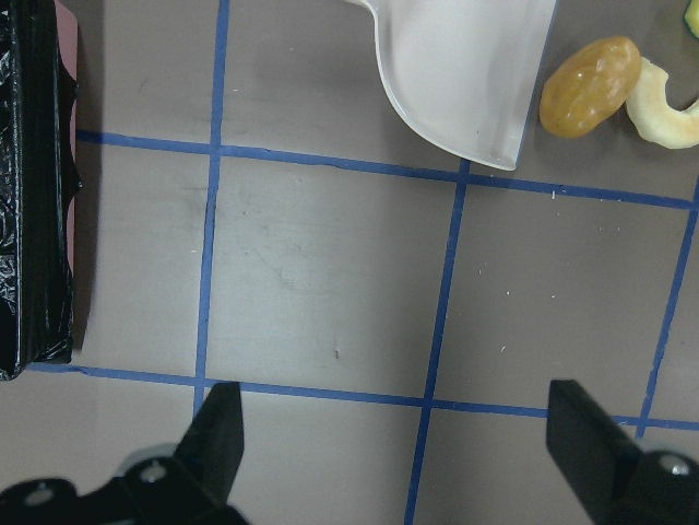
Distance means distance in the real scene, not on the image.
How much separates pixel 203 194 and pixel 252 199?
4.7 centimetres

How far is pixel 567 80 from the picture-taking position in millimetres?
434

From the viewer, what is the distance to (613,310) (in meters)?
0.529

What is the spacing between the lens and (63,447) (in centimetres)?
53.3

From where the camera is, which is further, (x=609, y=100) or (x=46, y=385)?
(x=46, y=385)

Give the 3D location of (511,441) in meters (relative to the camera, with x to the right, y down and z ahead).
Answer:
(0.166, 0.195, 0.554)

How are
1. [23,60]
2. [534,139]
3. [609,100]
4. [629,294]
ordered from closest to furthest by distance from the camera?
[23,60]
[609,100]
[534,139]
[629,294]

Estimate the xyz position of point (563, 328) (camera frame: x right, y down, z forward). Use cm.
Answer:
(21.3, 7.0, 53.1)

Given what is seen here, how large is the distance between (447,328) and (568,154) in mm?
208

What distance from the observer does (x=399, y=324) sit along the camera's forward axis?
52.2cm

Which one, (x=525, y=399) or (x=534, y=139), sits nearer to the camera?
(x=534, y=139)

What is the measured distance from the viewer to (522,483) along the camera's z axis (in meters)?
0.565

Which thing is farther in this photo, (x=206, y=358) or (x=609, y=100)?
(x=206, y=358)

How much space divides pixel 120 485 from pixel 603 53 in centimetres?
46.4

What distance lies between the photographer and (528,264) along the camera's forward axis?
20.29 inches

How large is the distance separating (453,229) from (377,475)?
0.278m

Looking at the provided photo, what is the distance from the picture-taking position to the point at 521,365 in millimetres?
537

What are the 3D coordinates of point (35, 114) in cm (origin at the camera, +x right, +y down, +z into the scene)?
(-24.5, -11.2, 38.7)

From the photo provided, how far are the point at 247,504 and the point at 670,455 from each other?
21.15 inches

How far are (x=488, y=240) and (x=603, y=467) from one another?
40.8cm

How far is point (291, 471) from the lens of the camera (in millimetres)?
550

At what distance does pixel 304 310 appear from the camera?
0.515 meters

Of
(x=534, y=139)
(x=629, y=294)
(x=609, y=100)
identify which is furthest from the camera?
(x=629, y=294)
